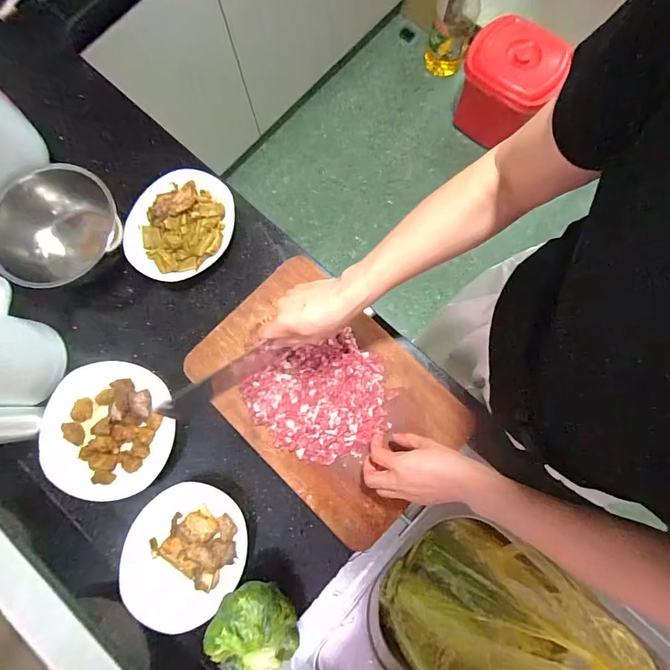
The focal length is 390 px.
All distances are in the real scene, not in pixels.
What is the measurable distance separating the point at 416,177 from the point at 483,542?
4.207 ft

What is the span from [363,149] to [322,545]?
1387 millimetres

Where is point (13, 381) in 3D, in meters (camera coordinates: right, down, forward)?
(-0.442, 0.064, 0.536)

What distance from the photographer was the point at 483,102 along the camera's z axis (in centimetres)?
132.8

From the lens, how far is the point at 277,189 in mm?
1455

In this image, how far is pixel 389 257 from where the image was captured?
441 mm

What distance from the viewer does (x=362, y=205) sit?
1.45 meters

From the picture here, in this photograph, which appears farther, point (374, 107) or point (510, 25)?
point (374, 107)

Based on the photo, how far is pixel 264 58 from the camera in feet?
4.72

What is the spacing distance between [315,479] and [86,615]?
0.32 m

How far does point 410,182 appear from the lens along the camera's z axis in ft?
4.85

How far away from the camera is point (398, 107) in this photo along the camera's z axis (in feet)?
5.00

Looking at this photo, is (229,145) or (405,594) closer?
(405,594)

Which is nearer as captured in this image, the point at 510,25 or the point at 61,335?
the point at 61,335

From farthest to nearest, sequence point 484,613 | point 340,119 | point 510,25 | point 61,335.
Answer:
point 340,119 > point 510,25 > point 61,335 > point 484,613

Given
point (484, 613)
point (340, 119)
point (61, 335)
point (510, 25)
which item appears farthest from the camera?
point (340, 119)

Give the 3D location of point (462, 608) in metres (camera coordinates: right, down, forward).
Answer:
(0.181, 0.387, 0.552)

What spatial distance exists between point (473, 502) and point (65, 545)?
0.55 meters

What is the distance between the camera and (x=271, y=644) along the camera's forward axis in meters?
0.48

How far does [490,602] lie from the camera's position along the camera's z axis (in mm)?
552

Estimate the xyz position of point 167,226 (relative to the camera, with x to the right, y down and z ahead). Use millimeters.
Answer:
(-276, -179, 641)

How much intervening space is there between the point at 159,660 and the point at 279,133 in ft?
5.07

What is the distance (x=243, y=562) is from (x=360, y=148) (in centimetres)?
142.5
